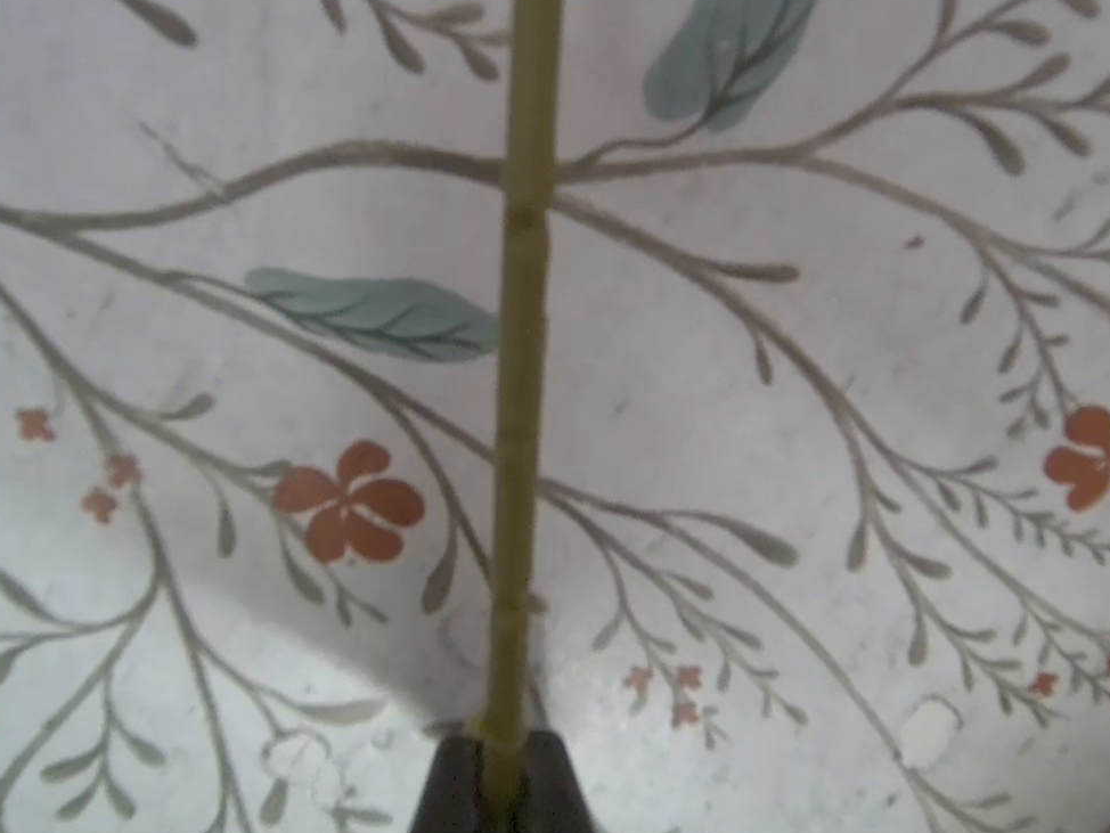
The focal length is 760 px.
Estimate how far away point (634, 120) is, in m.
0.078
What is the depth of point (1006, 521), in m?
0.096
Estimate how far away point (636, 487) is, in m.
0.091
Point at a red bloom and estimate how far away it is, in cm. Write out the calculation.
Pixel: (1099, 458)
Edge pixels: (1091, 405), (1107, 491)
Size in pixels = sqrt((1107 - 1091)^2 + (491 - 405)^2) = 87 px
Actual size ≈ 1.1 cm
Depth = focal length * actual size / size in pixels = 760 * 1.1 / 87 = 9.6 cm
